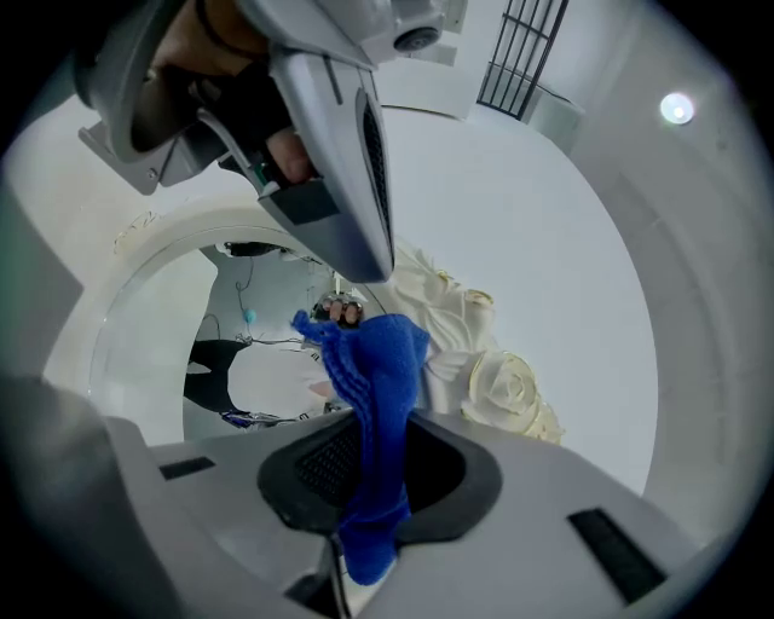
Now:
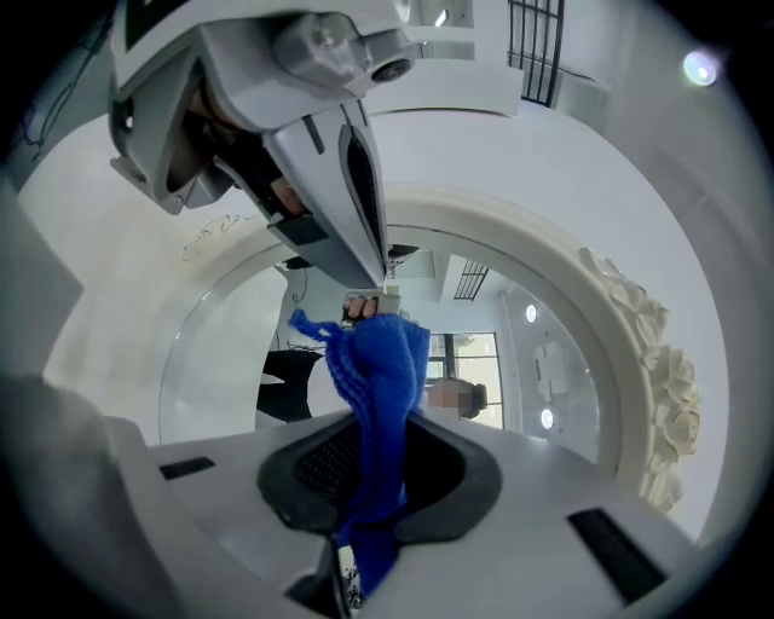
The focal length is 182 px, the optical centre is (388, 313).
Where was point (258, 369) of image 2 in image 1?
[183, 358]
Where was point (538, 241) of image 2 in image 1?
hidden
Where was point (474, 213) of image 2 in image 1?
hidden
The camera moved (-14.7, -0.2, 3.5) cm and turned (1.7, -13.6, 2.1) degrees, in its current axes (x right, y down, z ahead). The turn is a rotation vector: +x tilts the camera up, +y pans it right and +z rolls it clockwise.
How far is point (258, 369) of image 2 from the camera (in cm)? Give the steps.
Match in image 1: (183, 358)
Lens distortion: too large to triangulate
Estimated depth ≈ 58.1 cm
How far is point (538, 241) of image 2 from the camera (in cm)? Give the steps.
Match in image 1: hidden, so can't triangulate
Estimated depth ≈ 12.9 cm
